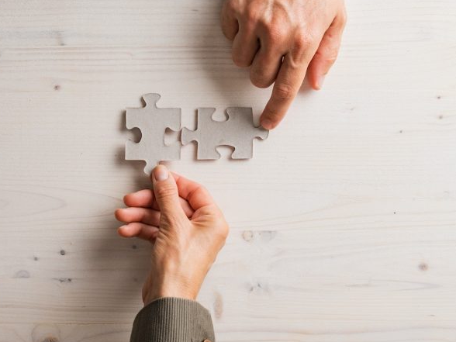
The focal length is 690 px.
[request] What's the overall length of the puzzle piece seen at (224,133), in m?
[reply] Best guess, 0.088 metres.
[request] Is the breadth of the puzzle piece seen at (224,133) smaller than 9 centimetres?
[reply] Yes.
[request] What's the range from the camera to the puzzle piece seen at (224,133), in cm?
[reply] Maybe 70.0 centimetres.
